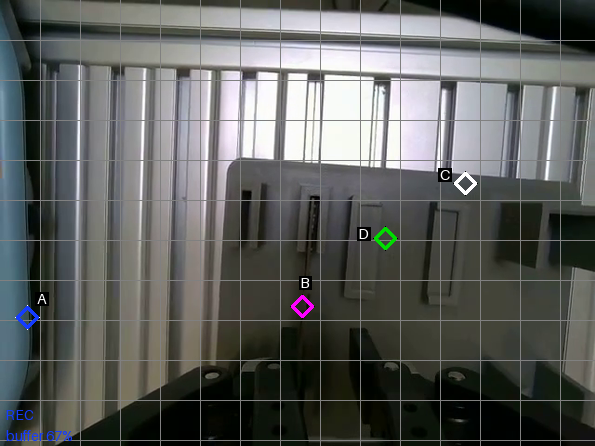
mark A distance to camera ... 19.7 cm
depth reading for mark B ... 21.7 cm
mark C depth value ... 21.1 cm
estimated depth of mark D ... 21.4 cm
